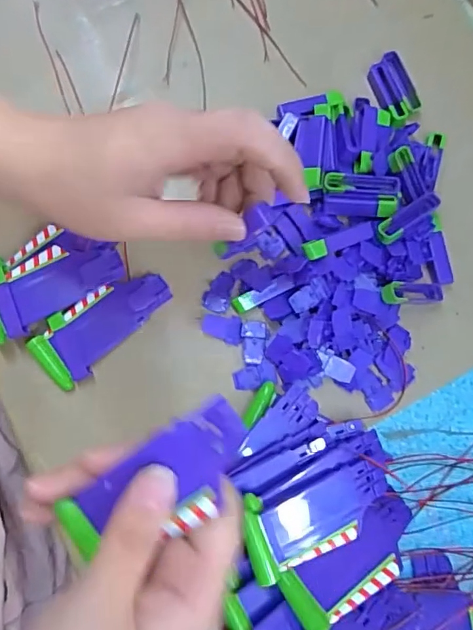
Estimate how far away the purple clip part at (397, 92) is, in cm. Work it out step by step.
Opposite edges: (380, 59), (409, 118)
Actual span ≈ 4.5 cm
Span in pixels = √((409 - 380)² + (118 - 59)²) = 66 px
Focal length ≈ 490 px
Depth = focal length · actual span / span in pixels = 490 · 4.5 / 66 = 33.4 cm
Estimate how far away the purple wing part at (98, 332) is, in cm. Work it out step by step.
Opposite edges: (50, 378), (158, 274)
Actual span ≈ 9.4 cm
Span in pixels = √((158 - 50)² + (378 - 274)²) = 150 px
Depth = focal length · actual span / span in pixels = 490 · 9.4 / 150 = 30.7 cm
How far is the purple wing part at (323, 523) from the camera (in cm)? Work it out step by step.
Opposite edges: (244, 540), (386, 492)
Actual span ≈ 8.1 cm
Span in pixels = √((386 - 244)² + (540 - 492)²) = 150 px
Depth = focal length · actual span / span in pixels = 490 · 8.1 / 150 = 26.5 cm
